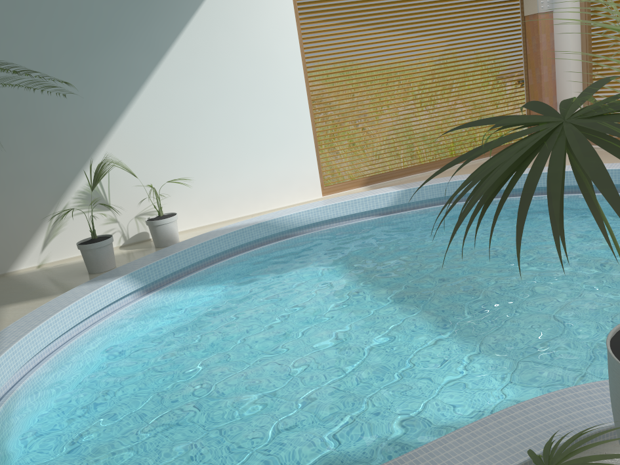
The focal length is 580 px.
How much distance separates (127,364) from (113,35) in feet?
14.6

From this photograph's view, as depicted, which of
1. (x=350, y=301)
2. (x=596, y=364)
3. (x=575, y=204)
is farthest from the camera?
(x=575, y=204)

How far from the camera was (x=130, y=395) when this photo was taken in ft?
14.1

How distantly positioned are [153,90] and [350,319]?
4.38 m

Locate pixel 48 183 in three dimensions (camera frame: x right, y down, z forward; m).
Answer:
(-3.29, -0.61, 7.29)

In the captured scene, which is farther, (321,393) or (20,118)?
(20,118)

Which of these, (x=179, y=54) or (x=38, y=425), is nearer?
(x=38, y=425)

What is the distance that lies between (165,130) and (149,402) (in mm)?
4479

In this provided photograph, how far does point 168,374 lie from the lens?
452 centimetres

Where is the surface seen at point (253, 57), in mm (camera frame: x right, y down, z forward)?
(-777, -2412, 7999)

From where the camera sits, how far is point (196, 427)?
374 centimetres

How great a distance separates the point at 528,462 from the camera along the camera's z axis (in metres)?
2.50

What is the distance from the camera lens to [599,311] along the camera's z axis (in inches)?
175

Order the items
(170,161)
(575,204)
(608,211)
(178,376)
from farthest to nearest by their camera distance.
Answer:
(170,161) → (575,204) → (608,211) → (178,376)

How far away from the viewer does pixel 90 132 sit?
737 cm

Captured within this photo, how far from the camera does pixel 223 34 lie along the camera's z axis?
25.6 ft

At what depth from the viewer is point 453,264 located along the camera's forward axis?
5928 mm

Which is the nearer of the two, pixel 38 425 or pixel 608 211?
pixel 38 425

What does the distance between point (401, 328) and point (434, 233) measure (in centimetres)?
260

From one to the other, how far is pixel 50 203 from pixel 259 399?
15.5ft

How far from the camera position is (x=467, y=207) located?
1072 millimetres

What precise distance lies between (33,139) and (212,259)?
266 centimetres

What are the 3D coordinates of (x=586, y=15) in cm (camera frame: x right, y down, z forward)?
(431, -338, 912)
